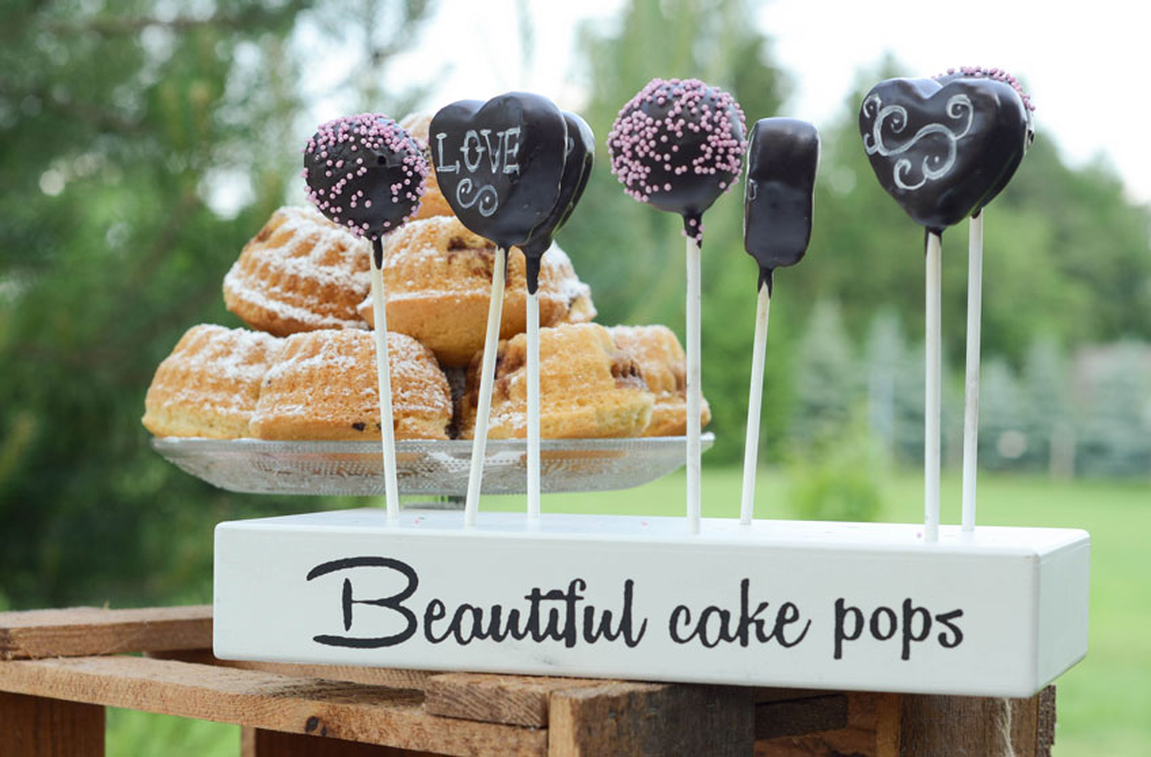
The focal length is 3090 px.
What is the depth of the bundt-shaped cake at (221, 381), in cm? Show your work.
Endpoints: (142, 424), (283, 339)
Physical size ≈ 5.9 cm
Size in pixels = √((283 − 142)² + (424 − 339)²) = 165 px
Depth = focal length × physical size ÷ size in pixels = 3090 × 5.9 ÷ 165 = 110.5 cm
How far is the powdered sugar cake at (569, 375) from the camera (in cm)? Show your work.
Endpoints: (463, 397), (655, 397)
Physical size ≈ 6.7 cm
Size in pixels = 655 − 463 = 192 px
Depth = focal length × physical size ÷ size in pixels = 3090 × 6.7 ÷ 192 = 107.8 cm
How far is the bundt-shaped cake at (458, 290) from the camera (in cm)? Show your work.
Endpoints: (385, 292), (589, 292)
Physical size ≈ 7.3 cm
Size in pixels = 589 − 385 = 204 px
Depth = focal length × physical size ÷ size in pixels = 3090 × 7.3 ÷ 204 = 110.6 cm
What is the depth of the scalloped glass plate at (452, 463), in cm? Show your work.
Endpoints: (175, 466), (682, 466)
Physical size ≈ 17.9 cm
Size in pixels = 682 − 175 = 507 px
Depth = focal length × physical size ÷ size in pixels = 3090 × 17.9 ÷ 507 = 109.1 cm
